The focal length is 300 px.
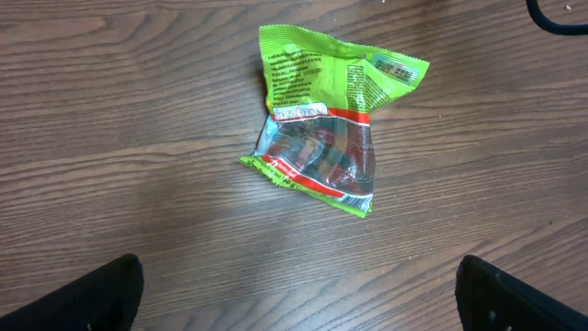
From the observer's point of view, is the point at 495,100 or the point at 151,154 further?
the point at 495,100

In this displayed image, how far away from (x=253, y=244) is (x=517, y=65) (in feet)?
1.195

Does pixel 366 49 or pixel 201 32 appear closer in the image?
pixel 366 49

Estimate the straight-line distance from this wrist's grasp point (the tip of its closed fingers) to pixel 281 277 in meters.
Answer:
0.210

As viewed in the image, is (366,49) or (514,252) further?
(514,252)

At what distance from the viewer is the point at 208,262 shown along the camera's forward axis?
27.9 centimetres

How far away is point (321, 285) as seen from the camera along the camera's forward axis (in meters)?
0.298

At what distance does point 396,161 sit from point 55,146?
323 mm

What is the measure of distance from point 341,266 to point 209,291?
0.426 ft

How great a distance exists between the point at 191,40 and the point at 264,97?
0.284 feet

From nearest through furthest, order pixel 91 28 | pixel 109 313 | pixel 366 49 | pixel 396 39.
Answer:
pixel 109 313
pixel 366 49
pixel 91 28
pixel 396 39

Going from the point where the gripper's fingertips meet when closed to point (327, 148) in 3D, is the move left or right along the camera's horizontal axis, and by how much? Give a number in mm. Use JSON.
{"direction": "right", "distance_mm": 30}

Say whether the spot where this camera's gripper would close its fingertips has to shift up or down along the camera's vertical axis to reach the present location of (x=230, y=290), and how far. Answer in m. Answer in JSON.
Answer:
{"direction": "down", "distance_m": 0.083}

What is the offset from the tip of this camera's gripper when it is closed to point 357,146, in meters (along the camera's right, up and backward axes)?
(0.054, 0.051, -0.161)

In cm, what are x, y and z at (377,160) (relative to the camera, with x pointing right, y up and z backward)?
(8.5, 0.7, -31.2)

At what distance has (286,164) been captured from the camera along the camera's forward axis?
260mm

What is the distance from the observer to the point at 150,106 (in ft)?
0.899

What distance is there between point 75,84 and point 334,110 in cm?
23.2

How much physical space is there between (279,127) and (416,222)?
177mm

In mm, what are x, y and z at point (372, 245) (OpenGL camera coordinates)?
(80, -82, -309)

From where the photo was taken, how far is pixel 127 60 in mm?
272

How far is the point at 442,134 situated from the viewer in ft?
1.074

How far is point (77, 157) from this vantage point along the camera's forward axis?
26.2cm

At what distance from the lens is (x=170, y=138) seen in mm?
276

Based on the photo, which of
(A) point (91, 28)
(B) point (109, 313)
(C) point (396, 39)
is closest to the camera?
(B) point (109, 313)

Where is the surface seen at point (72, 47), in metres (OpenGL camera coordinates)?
(-0.200, 0.107, -0.264)

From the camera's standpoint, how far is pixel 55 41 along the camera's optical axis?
261mm
